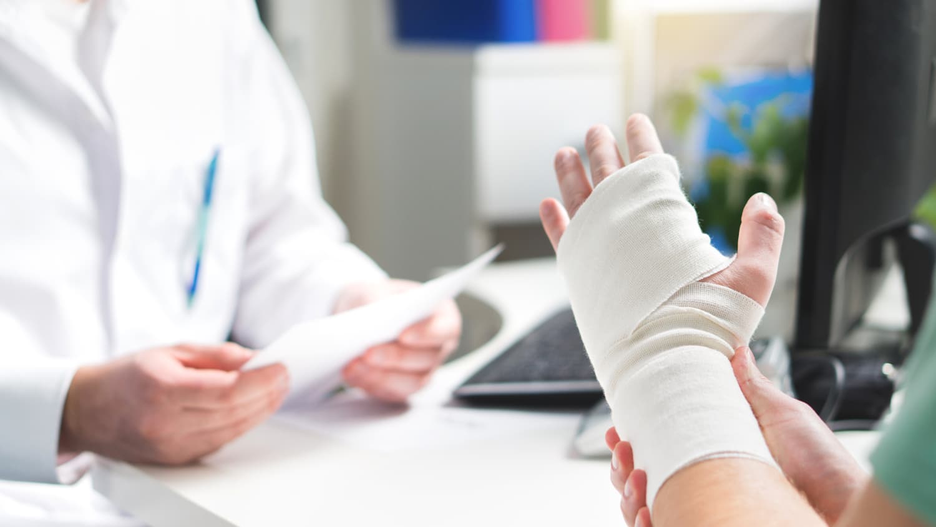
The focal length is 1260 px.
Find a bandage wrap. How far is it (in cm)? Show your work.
Pixel: (659, 323)
Endpoints: (619, 172), (698, 461)
Apparent size = √((698 - 619)² + (461 - 172)²) = 300 px
Physical size ≈ 17.5 cm
Depth = focal length × physical size / apparent size = 1260 × 17.5 / 300 = 73.5 cm
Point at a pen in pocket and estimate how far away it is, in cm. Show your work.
Pixel: (202, 224)
Endpoints: (189, 306), (215, 149)
Apparent size = √((215 - 189)² + (306 - 149)²) = 159 px
Physical size ≈ 14.6 cm
Depth = focal length × physical size / apparent size = 1260 × 14.6 / 159 = 115.7 cm
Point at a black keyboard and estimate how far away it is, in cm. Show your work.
Pixel: (537, 371)
Endpoints: (457, 395), (586, 356)
Apparent size = √((586 - 457)² + (395 - 356)²) = 135 px
Physical size ≈ 11.0 cm
Depth = focal length × physical size / apparent size = 1260 × 11.0 / 135 = 102.7 cm
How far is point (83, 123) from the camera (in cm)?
105.6
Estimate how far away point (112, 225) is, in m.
1.072
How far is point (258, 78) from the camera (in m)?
1.241
